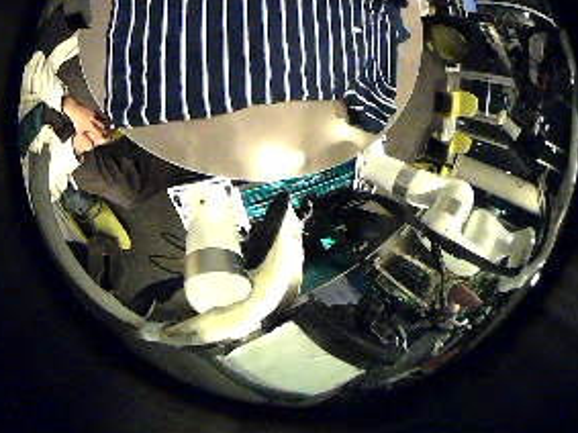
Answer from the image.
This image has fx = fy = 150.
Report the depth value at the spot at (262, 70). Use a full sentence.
The estimated depth of the spot at (262, 70) from the camera is 13.2 cm.
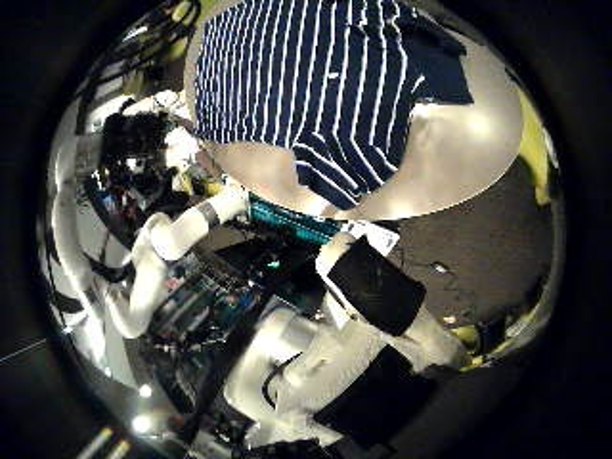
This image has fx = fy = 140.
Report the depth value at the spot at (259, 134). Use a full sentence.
The estimated depth of the spot at (259, 134) from the camera is 26.7 cm.
